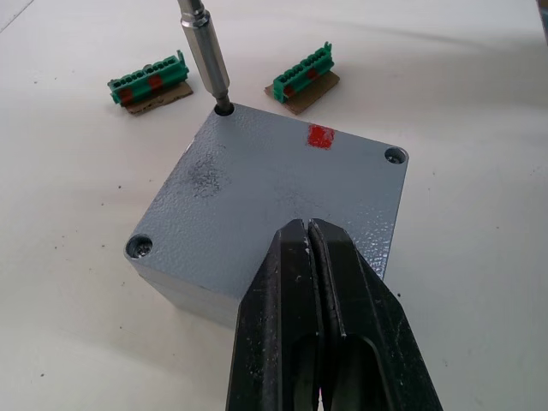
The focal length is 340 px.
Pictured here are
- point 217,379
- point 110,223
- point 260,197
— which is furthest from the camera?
point 110,223

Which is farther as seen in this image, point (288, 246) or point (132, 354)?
point (132, 354)

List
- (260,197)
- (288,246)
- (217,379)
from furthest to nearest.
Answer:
(217,379), (260,197), (288,246)

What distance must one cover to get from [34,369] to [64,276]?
3.8 centimetres

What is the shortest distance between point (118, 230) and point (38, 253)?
38mm

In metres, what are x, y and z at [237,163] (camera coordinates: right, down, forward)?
(-0.013, -0.014, 0.117)

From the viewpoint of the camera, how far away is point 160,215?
0.106 m

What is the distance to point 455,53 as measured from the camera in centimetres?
23.7

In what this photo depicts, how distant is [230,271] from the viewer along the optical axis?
0.097m

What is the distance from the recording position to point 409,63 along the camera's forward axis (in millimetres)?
231

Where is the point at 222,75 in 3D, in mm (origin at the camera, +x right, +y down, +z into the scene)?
(-18, -44, 116)

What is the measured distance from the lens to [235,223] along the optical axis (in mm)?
105

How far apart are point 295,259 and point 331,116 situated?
0.151m

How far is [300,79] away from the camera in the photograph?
201mm

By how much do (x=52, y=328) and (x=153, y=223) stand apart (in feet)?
0.265

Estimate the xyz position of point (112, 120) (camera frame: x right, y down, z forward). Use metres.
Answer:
(-0.098, -0.050, 0.201)

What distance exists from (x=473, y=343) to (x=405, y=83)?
0.160 m

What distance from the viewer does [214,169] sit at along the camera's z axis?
0.115 m

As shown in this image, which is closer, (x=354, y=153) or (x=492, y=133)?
(x=354, y=153)

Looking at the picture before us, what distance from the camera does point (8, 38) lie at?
240 mm

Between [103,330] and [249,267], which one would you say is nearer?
[249,267]

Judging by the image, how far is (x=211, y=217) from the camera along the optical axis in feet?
0.348
